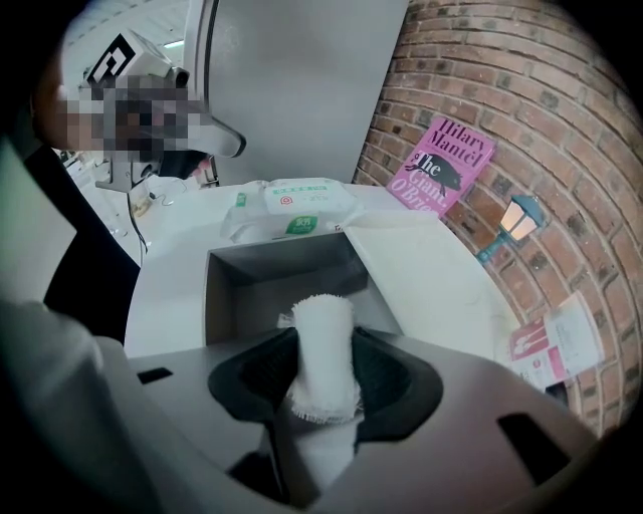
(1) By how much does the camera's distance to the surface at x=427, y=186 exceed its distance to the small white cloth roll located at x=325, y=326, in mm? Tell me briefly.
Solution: By about 201 millimeters.
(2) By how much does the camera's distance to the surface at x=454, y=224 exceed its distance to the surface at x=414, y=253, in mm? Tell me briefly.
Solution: By about 204 millimeters.
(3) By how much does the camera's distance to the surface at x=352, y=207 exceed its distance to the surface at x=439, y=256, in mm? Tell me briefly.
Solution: By about 86 millimeters.
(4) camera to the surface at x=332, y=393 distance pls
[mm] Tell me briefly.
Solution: Maybe 72 millimeters.
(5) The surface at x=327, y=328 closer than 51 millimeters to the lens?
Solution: Nope.
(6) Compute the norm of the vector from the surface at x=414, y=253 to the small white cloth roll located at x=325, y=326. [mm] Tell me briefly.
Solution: They're about 91 millimeters apart.
